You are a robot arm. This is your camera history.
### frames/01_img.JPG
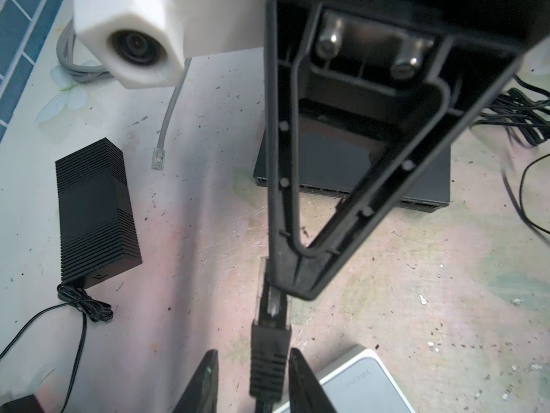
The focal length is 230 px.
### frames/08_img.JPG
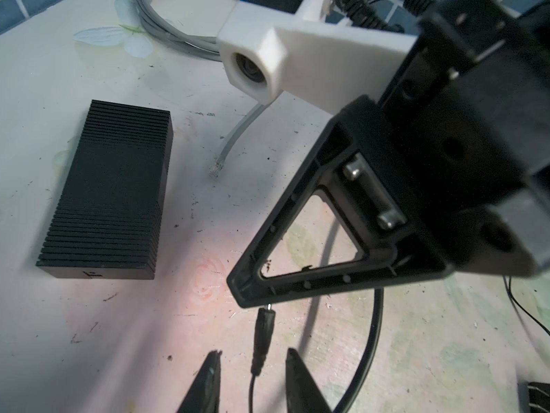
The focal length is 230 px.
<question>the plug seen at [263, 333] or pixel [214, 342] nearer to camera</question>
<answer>the plug seen at [263, 333]</answer>
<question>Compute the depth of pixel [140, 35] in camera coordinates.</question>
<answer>11.5 inches</answer>
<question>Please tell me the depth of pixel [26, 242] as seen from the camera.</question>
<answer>6.0 inches</answer>
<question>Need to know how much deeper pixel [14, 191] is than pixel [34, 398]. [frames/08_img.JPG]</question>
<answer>2.0 inches</answer>
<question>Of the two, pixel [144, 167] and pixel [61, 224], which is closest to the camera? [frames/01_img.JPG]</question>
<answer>pixel [61, 224]</answer>
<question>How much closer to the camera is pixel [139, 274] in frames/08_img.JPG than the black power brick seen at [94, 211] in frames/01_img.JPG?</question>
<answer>2.5 inches</answer>
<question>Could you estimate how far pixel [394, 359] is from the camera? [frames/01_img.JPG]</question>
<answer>7.1 inches</answer>
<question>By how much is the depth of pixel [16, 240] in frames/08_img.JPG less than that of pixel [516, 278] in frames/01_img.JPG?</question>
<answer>1.8 inches</answer>
